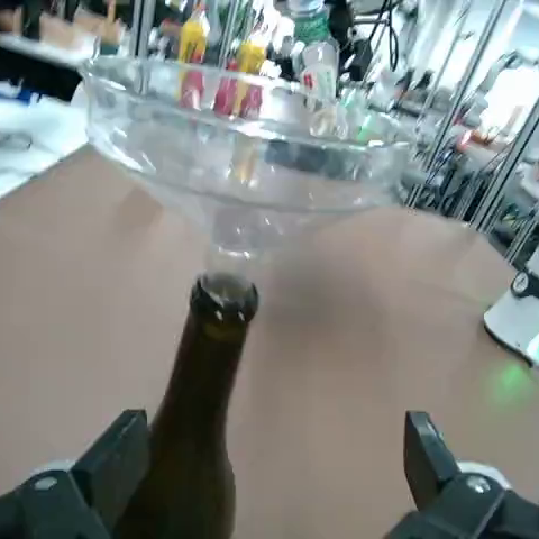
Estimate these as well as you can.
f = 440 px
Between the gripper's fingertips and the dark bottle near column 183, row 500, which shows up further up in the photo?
The gripper's fingertips.
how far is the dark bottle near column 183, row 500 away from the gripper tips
0.101 m.
